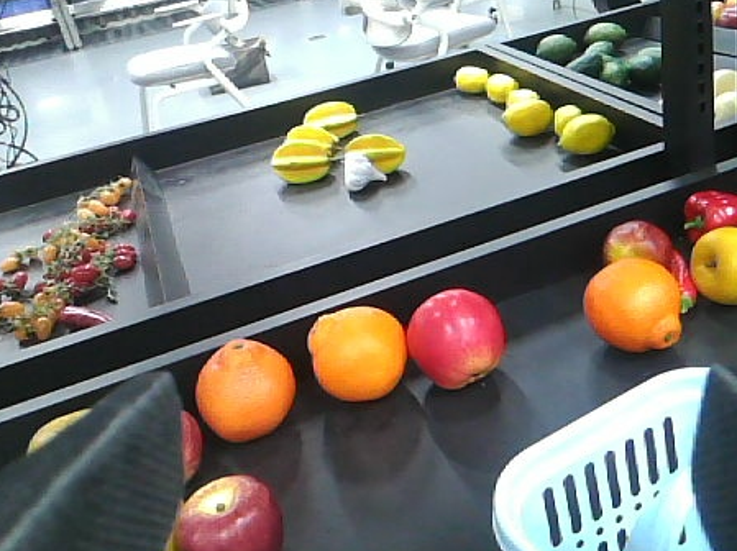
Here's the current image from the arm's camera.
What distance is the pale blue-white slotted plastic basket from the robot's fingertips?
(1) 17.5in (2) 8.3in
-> (1) 17.5in
